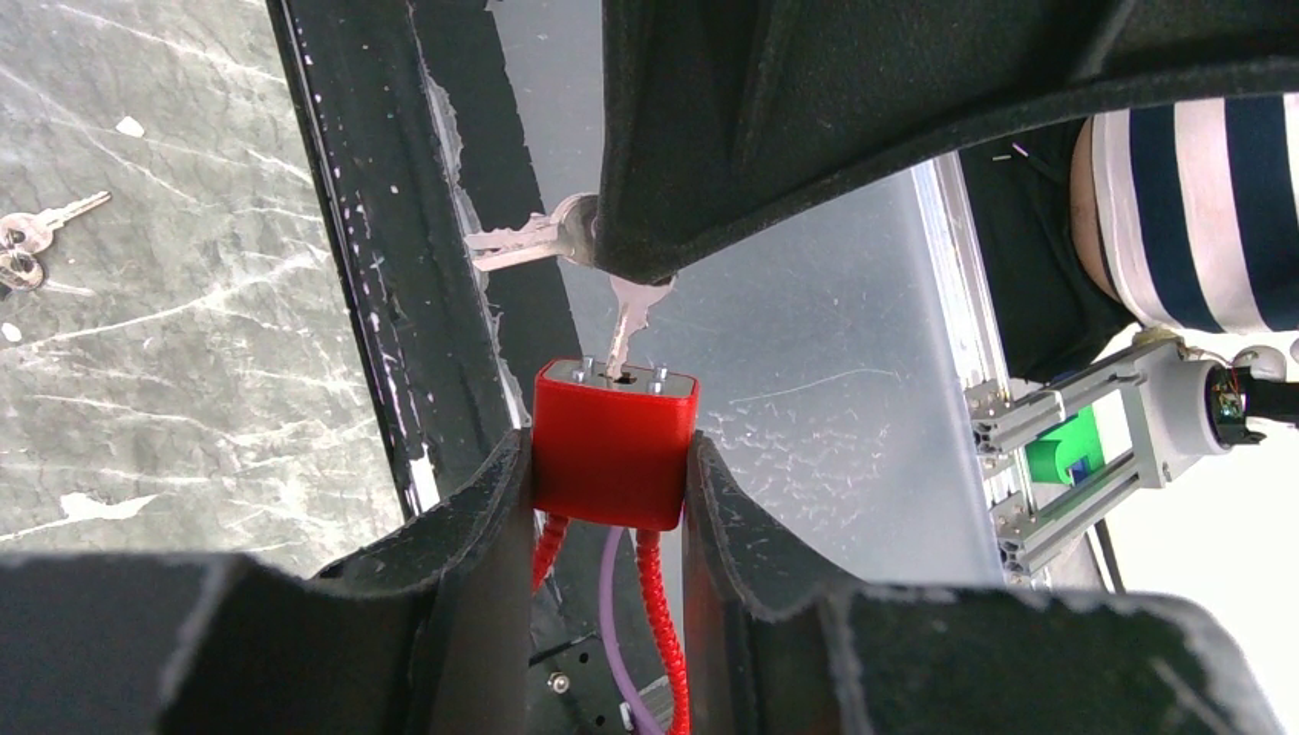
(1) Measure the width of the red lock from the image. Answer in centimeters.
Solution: 3.1
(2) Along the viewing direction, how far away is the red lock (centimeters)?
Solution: 13.1
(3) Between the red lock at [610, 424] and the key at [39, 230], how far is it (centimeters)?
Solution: 31.1
